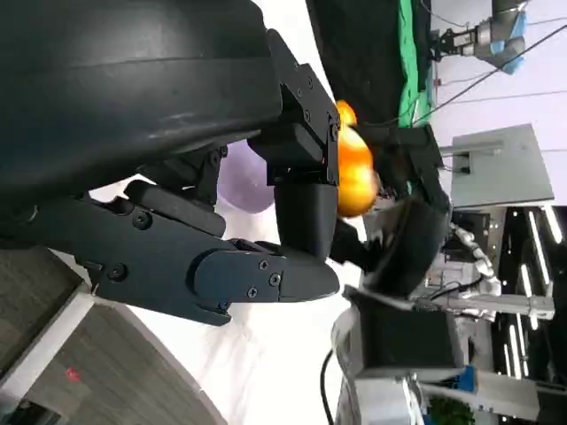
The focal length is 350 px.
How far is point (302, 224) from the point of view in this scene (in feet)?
0.476

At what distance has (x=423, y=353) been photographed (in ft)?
0.650

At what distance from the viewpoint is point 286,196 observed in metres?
0.149

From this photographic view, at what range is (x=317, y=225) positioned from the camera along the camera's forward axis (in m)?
0.145

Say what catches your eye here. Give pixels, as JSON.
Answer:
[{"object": "held bread", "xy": [352, 173]}, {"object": "plate", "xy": [244, 182]}]
